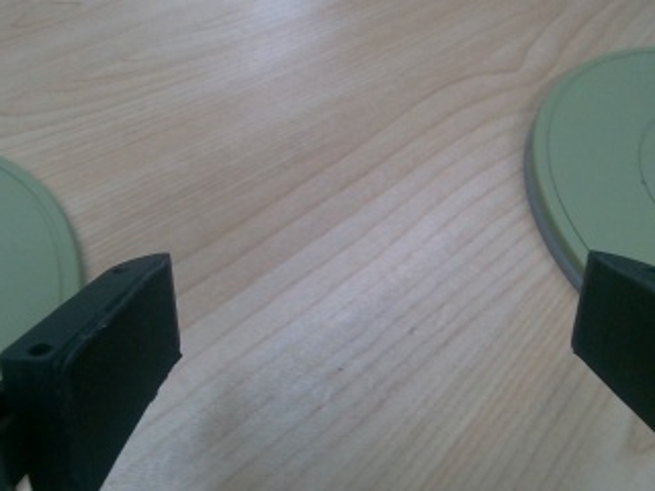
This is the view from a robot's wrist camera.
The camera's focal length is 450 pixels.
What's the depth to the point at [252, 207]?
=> 16.0 centimeters
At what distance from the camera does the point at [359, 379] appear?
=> 13.3 centimeters
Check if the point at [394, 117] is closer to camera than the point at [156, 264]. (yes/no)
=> no
